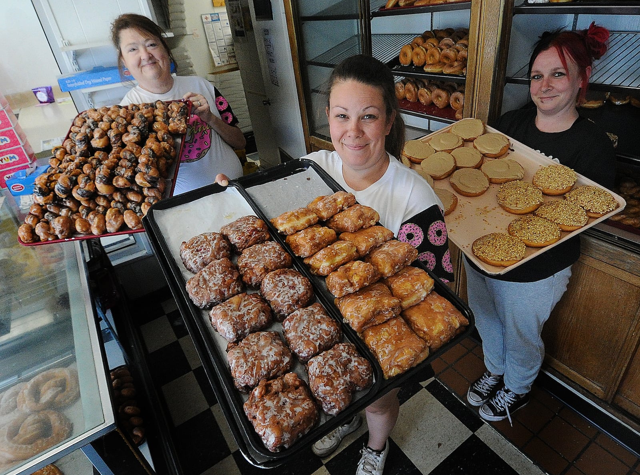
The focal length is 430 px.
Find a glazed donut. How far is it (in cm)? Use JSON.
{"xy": [50, 390], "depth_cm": 75.1}
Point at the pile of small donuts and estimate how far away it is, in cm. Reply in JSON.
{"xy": [105, 172], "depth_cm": 93.6}
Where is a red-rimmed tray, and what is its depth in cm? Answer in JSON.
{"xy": [166, 194], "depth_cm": 95.9}
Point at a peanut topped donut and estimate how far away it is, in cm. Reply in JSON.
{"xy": [499, 249], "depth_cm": 87.7}
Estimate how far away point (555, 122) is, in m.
1.007
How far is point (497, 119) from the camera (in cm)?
115.1
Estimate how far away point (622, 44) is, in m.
1.008
